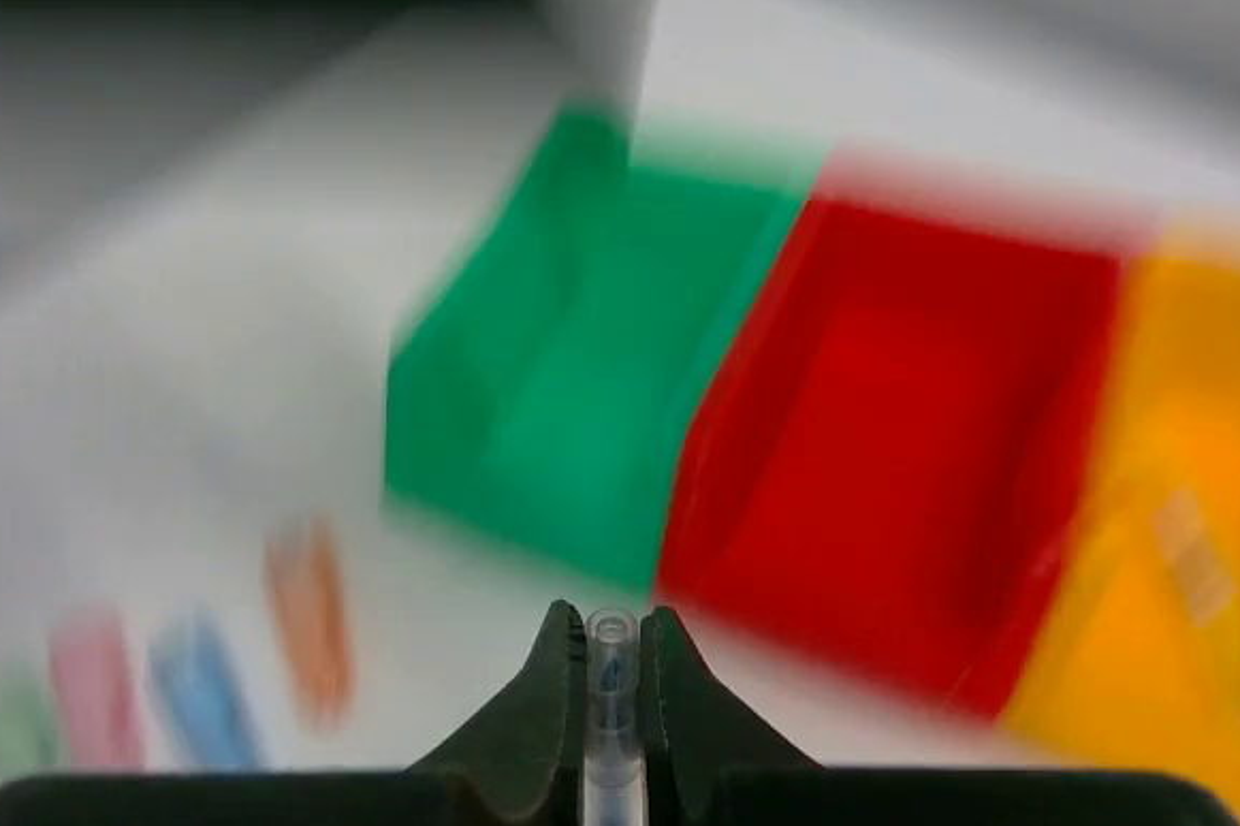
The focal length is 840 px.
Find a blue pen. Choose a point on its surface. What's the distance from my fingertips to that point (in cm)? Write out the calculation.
Where the fingertips would meet: at (616, 628), depth ≈ 14.9 cm
Blue pen: at (197, 694), depth ≈ 33.1 cm
Ahead = object depth - fingertip depth = 33.1 - 14.9 = 18.2 cm
Right of the fingertips ≈ -16.9 cm
Down from the fingertips ≈ 5.5 cm
Total distance = sqrt(ahead^2 + right^2 + down^2) = sqrt(18.2^2 + (-16.9)^2 + 5.5^2) = 25.4 cm
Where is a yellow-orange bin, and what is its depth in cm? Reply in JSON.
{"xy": [1183, 500], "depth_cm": 31.7}
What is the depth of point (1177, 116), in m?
0.432
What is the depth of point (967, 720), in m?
0.293
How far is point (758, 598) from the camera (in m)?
0.283
